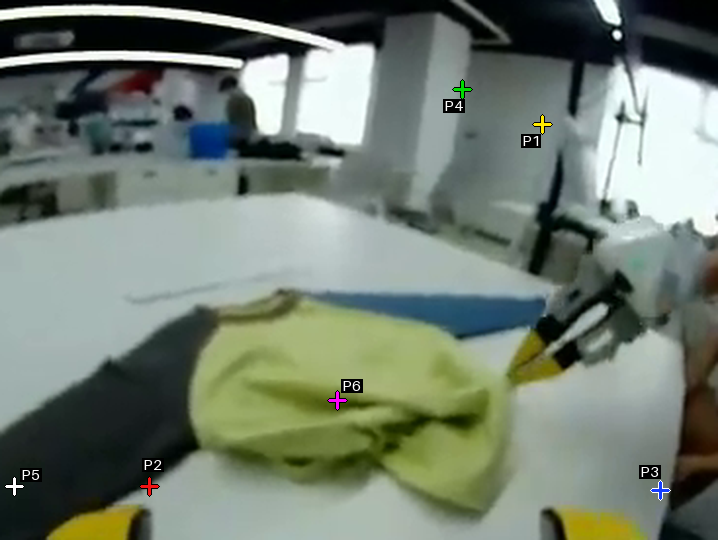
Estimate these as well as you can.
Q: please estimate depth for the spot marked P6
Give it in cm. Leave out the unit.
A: 31.3
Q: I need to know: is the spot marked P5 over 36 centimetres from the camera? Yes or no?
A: no
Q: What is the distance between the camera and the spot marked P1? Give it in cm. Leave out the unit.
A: 433.0
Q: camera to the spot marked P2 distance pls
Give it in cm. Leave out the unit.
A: 21.5
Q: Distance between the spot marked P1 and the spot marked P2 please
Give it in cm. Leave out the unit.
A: 506.6
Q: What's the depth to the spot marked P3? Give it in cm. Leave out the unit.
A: 25.9
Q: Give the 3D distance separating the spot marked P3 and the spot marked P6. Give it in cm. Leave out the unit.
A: 30.7
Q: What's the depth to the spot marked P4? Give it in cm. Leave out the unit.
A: 456.4
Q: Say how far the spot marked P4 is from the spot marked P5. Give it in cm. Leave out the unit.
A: 518.3
